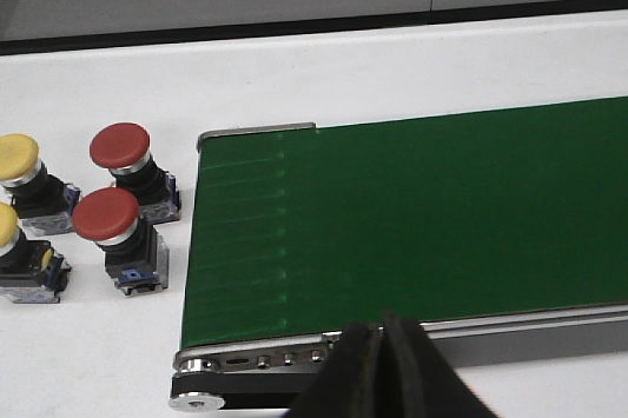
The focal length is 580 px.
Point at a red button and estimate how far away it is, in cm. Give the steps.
Location: (119, 146)
Edges: (91, 145), (149, 145)
Size in pixels = 149 - 91 = 58 px
True size ≈ 3.7 cm
Depth = focal length · true size / size in pixels = 580 · 3.7 / 58 = 37.0 cm
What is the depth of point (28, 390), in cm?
36.7
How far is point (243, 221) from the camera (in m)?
0.35
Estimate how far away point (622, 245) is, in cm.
33.2
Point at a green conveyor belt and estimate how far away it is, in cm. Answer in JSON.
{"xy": [614, 200], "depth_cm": 34.9}
